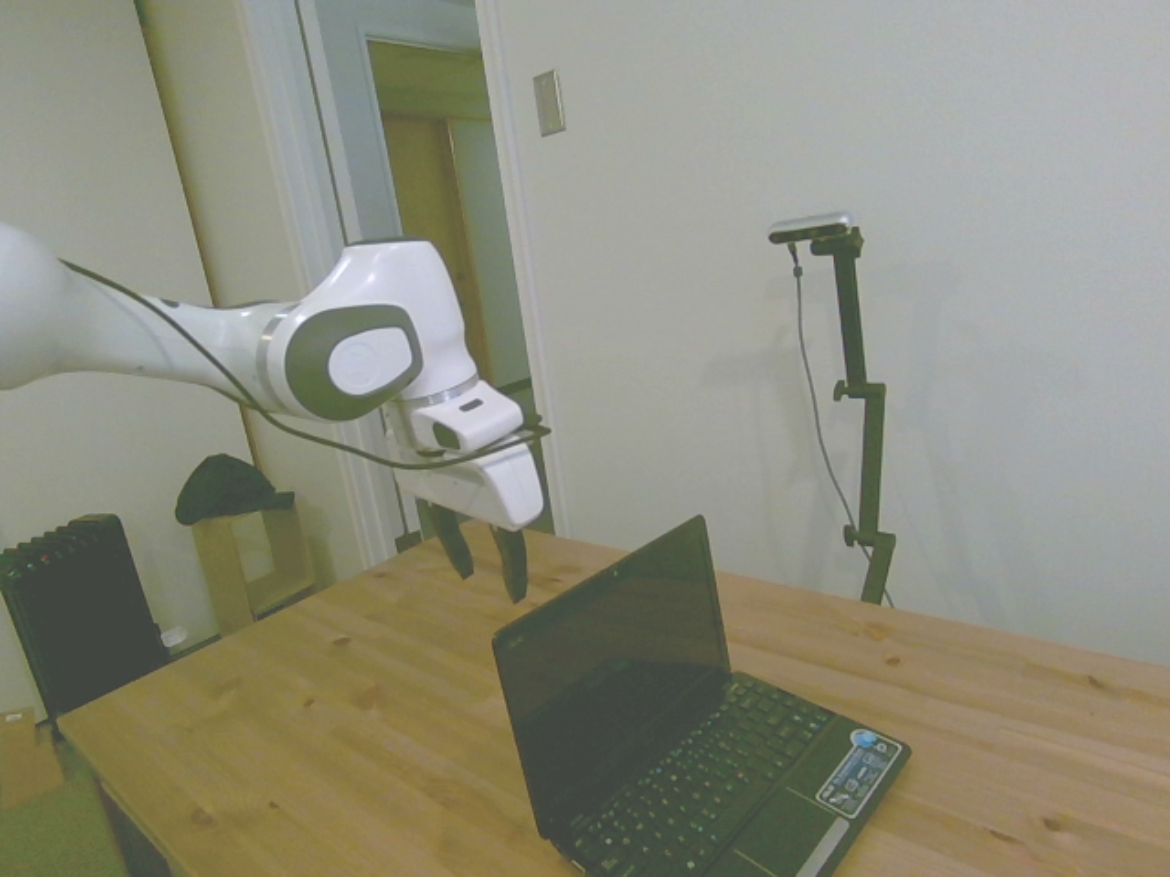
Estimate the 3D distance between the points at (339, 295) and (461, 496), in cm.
21.1
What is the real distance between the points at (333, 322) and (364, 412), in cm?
7.2
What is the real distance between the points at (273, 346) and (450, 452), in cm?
16.5
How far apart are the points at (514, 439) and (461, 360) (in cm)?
8.3
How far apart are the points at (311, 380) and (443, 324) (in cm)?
12.4
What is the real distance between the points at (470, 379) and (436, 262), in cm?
10.4
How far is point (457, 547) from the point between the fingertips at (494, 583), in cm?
5.4
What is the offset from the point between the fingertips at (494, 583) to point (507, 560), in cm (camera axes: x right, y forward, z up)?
2.0, -6.5, 3.5
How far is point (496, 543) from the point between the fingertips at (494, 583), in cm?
8.1
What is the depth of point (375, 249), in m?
0.569
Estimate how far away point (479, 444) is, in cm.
59.1
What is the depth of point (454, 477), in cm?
65.8
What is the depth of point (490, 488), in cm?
61.9
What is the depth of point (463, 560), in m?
0.750
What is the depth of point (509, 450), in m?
0.608
